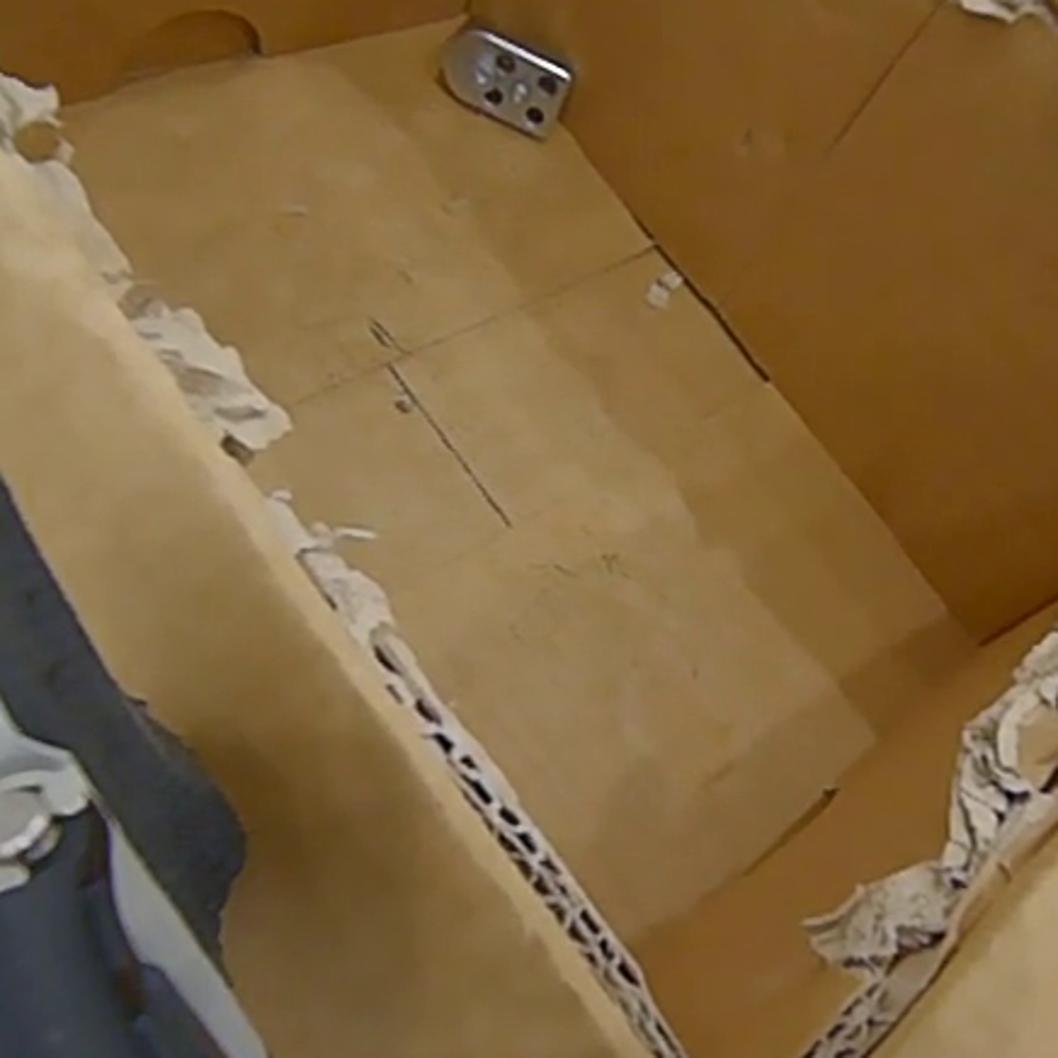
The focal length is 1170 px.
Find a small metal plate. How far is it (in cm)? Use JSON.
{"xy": [508, 81], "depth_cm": 40.3}
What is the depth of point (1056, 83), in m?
0.31
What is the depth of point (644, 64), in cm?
39.0
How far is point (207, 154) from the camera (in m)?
0.35
